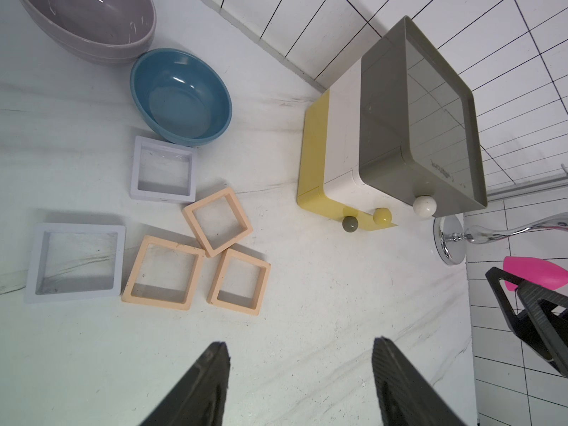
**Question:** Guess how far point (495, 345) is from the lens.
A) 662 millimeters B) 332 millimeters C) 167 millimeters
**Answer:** A)

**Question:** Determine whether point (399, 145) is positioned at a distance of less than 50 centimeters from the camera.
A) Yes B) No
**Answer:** A)

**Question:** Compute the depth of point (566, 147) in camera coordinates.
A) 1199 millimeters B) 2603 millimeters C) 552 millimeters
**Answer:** C)

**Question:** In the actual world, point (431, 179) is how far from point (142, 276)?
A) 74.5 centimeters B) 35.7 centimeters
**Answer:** B)

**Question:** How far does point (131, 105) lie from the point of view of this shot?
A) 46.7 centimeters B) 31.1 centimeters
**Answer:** B)

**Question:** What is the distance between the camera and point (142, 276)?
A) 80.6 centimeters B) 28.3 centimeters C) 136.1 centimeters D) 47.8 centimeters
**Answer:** B)

